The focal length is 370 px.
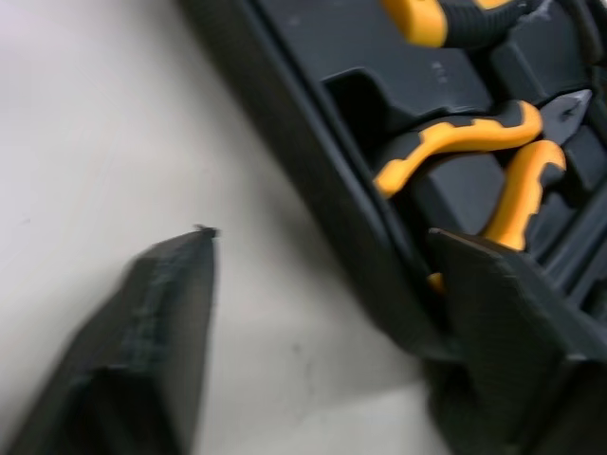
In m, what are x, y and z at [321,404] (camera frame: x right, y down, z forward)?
(0.005, 0.051, 0.105)

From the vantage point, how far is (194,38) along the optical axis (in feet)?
0.359

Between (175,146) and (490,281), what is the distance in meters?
0.084

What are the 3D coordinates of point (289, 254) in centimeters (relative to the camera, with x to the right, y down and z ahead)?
(-0.4, 0.8, 10.9)

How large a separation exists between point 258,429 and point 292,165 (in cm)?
7.2

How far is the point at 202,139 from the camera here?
0.105 m

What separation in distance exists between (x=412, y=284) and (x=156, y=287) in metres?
0.066

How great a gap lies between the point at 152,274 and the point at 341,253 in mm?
61

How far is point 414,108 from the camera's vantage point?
11.4cm

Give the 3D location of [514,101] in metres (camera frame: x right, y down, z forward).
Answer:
(0.081, -0.048, 0.143)

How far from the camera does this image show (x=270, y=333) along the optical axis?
0.102 m

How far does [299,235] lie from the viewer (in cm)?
11.1

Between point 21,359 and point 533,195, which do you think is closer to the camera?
point 21,359

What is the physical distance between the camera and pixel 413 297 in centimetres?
10.1

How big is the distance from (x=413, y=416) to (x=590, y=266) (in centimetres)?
8.4

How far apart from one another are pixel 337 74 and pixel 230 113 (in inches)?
1.28

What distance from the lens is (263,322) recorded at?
0.101 meters

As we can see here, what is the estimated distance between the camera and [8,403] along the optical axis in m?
0.072

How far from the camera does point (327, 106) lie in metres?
0.096

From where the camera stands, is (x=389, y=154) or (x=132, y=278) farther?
(x=389, y=154)
